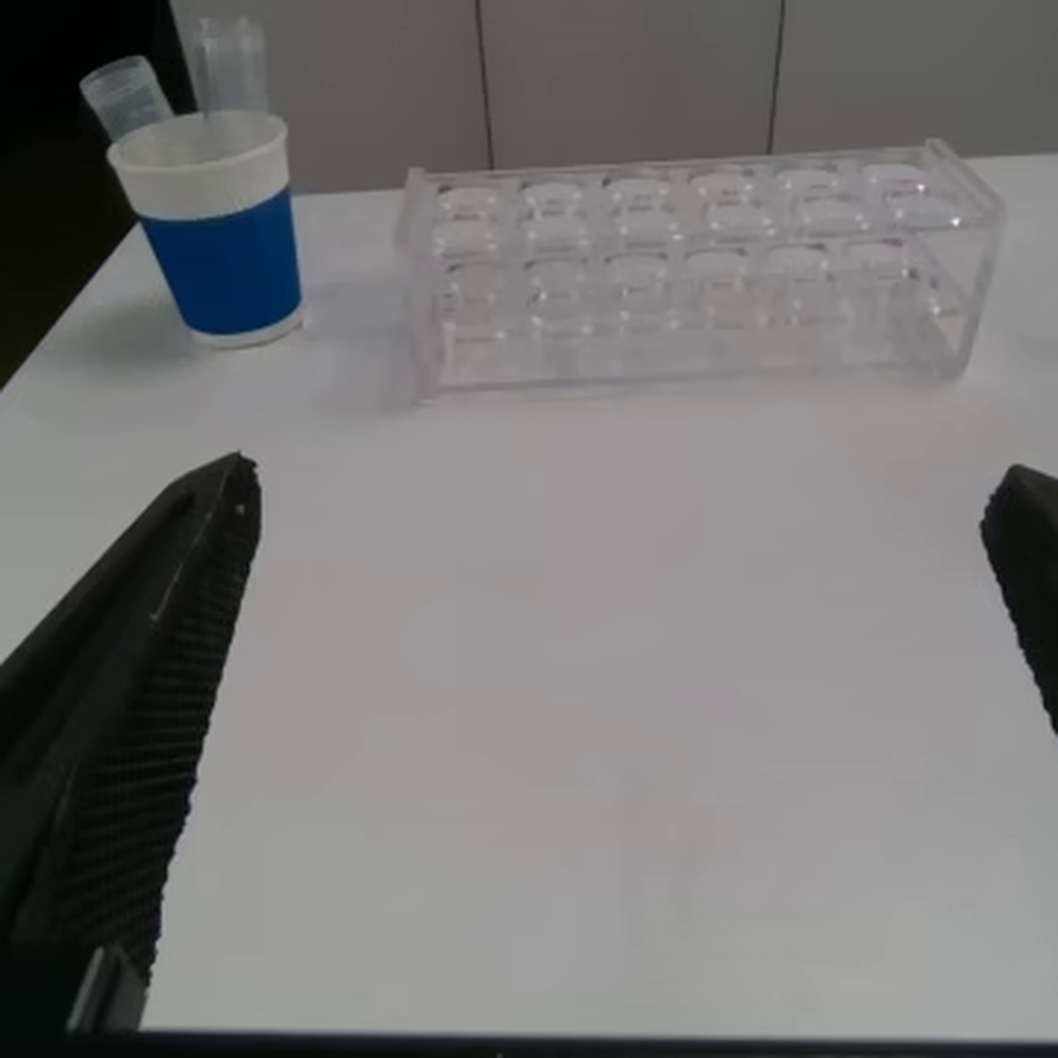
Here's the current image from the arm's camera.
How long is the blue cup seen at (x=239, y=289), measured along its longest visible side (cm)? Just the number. 10.5
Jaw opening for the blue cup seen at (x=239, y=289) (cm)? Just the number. 6.3
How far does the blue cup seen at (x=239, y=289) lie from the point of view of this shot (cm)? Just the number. 44.1
